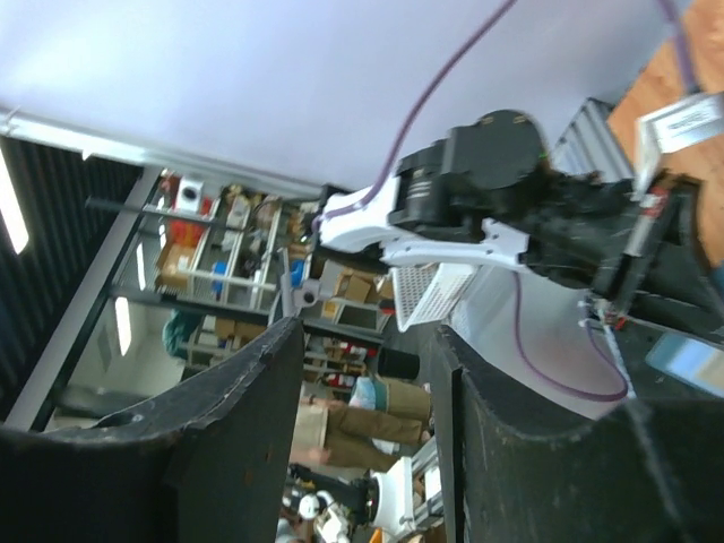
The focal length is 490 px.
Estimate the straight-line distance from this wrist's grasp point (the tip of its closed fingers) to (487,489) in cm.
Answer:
9.5

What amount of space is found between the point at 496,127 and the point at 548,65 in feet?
1.522

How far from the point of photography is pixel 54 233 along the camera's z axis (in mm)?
3643

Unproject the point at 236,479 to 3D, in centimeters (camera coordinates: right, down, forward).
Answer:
(-2.1, 3.5, 8.4)

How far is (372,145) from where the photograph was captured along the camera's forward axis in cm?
80.8

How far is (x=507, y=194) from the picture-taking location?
320 millimetres

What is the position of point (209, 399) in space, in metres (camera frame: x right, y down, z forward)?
(-0.026, 0.022, 0.085)

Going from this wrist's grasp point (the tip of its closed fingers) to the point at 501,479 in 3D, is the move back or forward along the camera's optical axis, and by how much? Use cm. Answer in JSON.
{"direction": "back", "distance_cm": 10.0}

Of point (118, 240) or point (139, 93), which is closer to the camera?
point (139, 93)

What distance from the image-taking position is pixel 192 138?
2.671 feet

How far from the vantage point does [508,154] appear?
1.017 ft

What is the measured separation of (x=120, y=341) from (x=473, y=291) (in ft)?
12.722

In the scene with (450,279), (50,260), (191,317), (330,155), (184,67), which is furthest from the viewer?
(191,317)

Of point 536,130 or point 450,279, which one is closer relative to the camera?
point 536,130

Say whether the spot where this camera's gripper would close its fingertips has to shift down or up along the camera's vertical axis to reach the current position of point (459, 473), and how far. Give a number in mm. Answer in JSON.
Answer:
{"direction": "down", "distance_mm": 17}

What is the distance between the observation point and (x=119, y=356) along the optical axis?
160.64 inches

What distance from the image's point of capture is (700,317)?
32.5 cm

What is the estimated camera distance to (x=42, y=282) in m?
3.633

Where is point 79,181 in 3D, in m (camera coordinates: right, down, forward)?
(-2.168, -0.694, 3.814)

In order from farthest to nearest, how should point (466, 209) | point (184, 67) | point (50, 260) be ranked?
point (50, 260)
point (184, 67)
point (466, 209)

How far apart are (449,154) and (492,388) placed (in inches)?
10.48

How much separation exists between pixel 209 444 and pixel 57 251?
429.9cm

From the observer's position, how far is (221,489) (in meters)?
0.076

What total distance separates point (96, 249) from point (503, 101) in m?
4.413

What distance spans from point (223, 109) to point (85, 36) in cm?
20.1

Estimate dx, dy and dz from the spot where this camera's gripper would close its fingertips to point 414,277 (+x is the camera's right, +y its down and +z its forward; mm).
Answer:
(125, -3, 996)

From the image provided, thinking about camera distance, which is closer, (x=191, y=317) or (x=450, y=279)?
(x=450, y=279)
